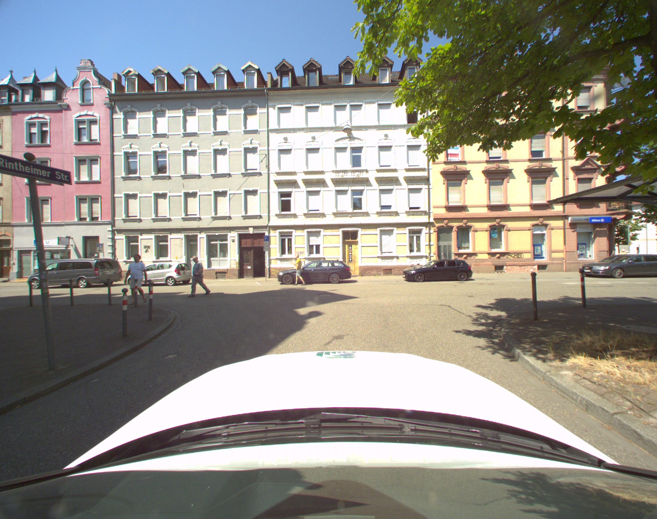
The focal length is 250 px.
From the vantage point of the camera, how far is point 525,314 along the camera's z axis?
5.86m

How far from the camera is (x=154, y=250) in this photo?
68.9ft

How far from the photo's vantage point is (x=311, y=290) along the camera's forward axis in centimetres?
1184

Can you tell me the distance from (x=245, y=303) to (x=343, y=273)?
770 cm

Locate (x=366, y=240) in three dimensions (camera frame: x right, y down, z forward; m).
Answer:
(2.73, -1.39, 20.30)

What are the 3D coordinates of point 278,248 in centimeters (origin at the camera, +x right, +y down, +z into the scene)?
(-460, -79, 2055)

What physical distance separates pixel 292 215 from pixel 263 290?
981 cm

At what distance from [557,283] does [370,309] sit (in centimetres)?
1134

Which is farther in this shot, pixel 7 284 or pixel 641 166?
pixel 7 284

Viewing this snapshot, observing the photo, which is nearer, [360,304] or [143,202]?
[360,304]

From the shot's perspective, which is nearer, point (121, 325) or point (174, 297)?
point (121, 325)

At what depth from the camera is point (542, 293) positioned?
9238mm

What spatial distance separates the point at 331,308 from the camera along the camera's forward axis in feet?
24.0

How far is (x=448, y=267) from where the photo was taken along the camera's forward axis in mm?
15396

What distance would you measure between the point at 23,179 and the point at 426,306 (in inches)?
337

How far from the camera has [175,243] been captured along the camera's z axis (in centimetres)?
2090

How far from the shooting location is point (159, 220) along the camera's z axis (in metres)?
20.9

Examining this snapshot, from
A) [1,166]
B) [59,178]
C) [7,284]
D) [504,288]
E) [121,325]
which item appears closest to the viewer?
[1,166]

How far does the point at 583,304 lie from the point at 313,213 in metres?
16.7

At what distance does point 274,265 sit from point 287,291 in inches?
367

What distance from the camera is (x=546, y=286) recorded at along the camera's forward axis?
11.2m

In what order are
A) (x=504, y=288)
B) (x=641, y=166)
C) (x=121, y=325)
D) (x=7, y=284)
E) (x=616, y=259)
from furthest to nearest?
(x=7, y=284), (x=616, y=259), (x=504, y=288), (x=121, y=325), (x=641, y=166)

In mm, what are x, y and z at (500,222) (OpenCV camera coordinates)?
(13520, -2837, 19825)
